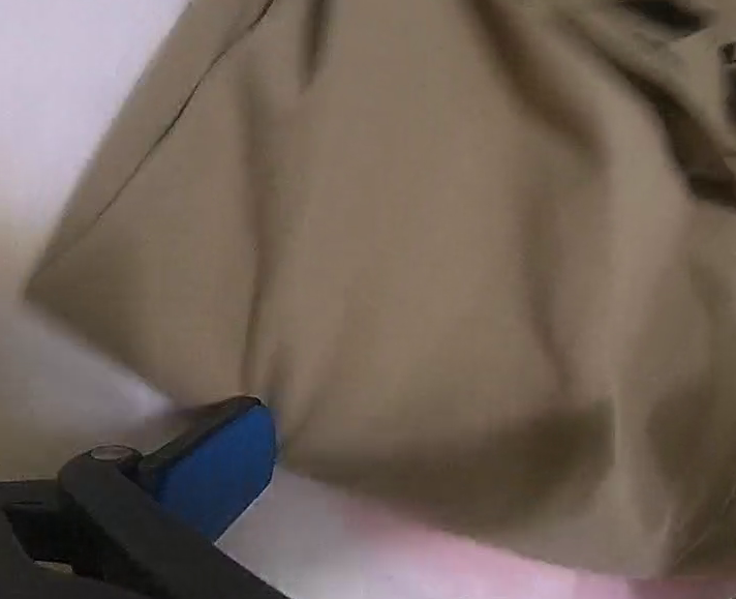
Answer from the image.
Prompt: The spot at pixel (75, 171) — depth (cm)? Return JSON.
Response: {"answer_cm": 16.0}

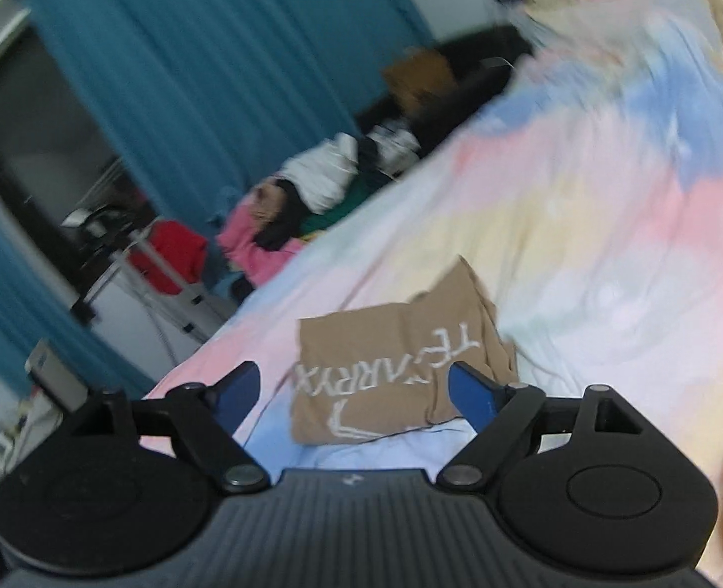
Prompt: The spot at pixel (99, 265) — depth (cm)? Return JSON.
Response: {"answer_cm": 160.4}

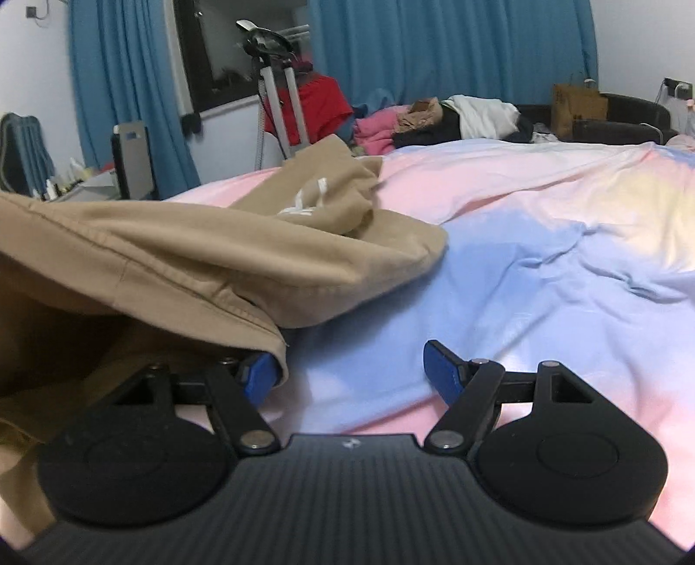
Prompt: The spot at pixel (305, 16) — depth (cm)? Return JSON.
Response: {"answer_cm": 132.7}

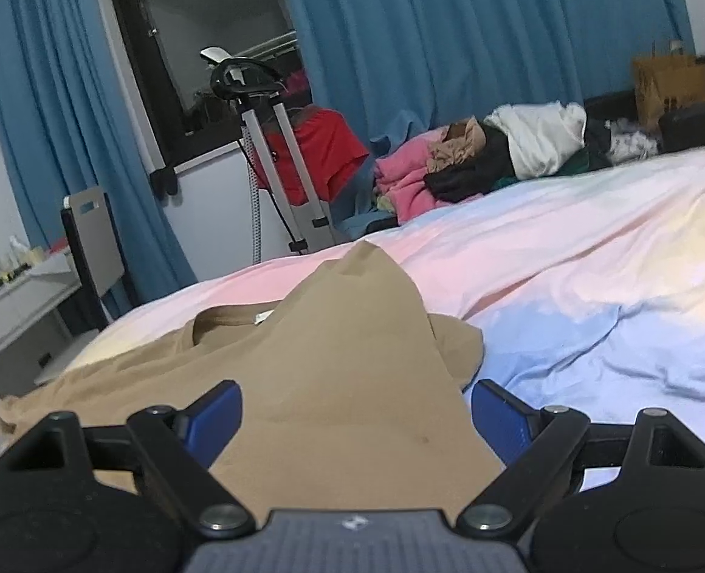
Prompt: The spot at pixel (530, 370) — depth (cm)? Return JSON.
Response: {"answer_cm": 31.6}

